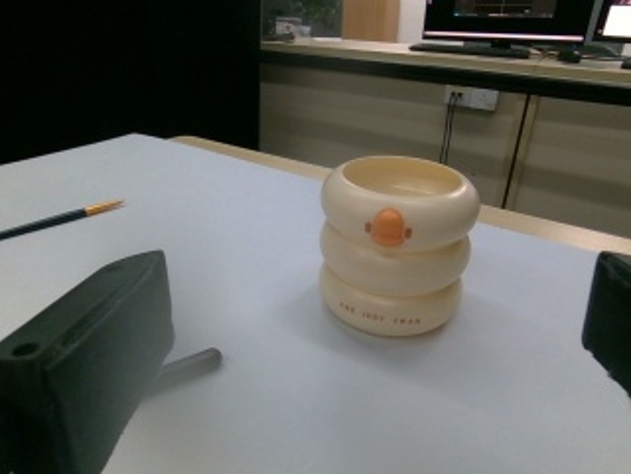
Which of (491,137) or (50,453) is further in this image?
(491,137)

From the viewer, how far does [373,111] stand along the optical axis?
1.610 m

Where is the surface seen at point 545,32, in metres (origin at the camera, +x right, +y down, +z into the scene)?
(0.843, -0.749, 1.513)

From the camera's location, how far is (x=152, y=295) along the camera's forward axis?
0.080 m

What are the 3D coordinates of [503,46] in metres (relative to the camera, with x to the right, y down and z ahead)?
(0.734, -0.742, 1.618)

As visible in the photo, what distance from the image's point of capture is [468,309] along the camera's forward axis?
31.1cm

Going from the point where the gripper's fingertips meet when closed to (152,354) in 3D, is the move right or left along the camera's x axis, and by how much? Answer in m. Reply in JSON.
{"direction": "left", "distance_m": 0.045}

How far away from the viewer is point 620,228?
133.7 centimetres

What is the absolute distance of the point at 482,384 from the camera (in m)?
0.247

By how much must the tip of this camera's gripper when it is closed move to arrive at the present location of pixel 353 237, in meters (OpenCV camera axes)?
(0.008, -0.006, 0.145)

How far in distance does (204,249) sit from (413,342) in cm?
20.3

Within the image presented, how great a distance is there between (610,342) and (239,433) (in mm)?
188

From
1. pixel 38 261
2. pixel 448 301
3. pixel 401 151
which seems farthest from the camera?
pixel 401 151

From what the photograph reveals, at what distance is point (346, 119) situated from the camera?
168.5cm

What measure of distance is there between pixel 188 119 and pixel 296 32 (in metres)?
0.782

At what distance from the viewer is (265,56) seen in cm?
137.0

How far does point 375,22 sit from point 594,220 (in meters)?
3.650

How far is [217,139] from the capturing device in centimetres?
160.8

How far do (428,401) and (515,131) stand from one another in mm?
1367

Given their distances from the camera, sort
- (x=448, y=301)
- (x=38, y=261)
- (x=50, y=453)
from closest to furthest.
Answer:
(x=50, y=453) < (x=448, y=301) < (x=38, y=261)

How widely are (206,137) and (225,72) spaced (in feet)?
0.888

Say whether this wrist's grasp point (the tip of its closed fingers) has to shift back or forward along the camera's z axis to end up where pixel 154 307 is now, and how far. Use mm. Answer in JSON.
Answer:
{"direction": "back", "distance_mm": 30}

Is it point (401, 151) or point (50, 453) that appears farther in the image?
point (401, 151)

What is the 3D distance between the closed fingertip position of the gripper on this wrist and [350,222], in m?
0.142

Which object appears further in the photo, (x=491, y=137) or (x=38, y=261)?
(x=491, y=137)

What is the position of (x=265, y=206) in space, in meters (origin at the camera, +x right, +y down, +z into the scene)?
(-0.054, -0.033, 0.472)

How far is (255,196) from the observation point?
0.494 m
